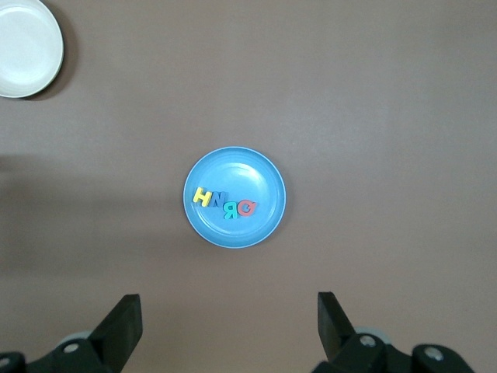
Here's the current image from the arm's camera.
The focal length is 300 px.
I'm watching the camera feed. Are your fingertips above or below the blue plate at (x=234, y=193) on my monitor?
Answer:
In the photo, the fingertips are below the blue plate at (x=234, y=193).
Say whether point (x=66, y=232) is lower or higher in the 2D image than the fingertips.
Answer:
In the 2D image, point (x=66, y=232) appears higher than the fingertips.
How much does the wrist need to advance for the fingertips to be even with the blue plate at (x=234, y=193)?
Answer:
Something like 43.8 cm.
